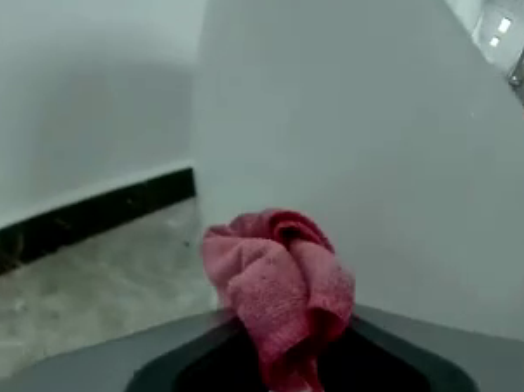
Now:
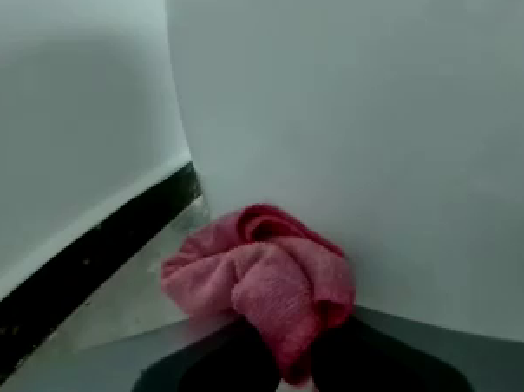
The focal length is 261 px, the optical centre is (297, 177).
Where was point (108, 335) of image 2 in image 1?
[122, 251]
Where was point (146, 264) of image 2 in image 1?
[165, 218]
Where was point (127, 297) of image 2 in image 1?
[144, 233]
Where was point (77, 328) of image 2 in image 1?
[104, 241]
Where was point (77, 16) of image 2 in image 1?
[160, 51]
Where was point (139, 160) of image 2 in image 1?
[181, 147]
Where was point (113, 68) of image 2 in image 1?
[177, 85]
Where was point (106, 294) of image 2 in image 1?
[132, 227]
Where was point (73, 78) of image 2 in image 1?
[151, 88]
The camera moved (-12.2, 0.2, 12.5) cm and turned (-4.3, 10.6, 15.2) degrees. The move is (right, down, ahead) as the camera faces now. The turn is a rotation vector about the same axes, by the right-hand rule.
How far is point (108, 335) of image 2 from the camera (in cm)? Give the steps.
In image 1: (122, 251)
Lens distortion: too large to triangulate
Estimated depth ≈ 25.9 cm
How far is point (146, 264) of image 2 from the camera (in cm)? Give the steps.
In image 1: (165, 218)
Lens distortion: too large to triangulate
Estimated depth ≈ 36.3 cm
